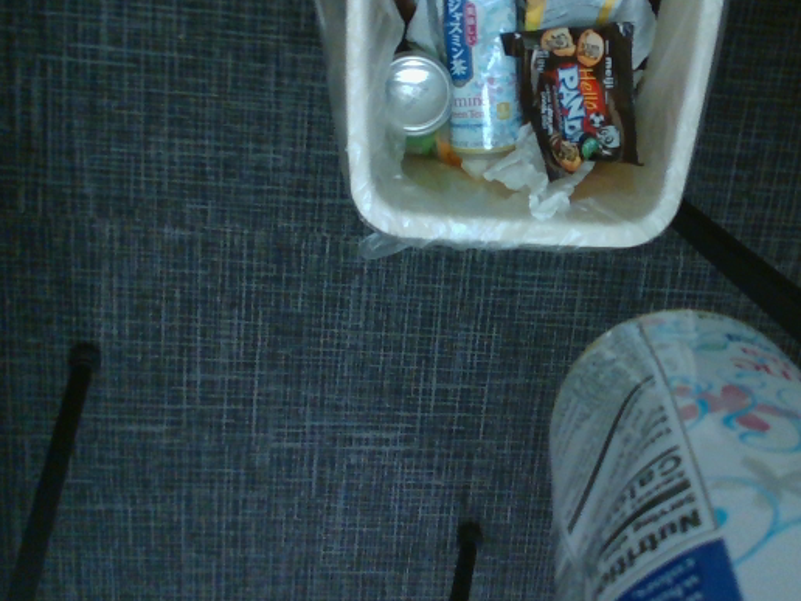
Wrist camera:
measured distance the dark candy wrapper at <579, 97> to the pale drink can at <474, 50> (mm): 77
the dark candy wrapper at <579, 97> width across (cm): 8.1
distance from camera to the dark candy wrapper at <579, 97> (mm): 629
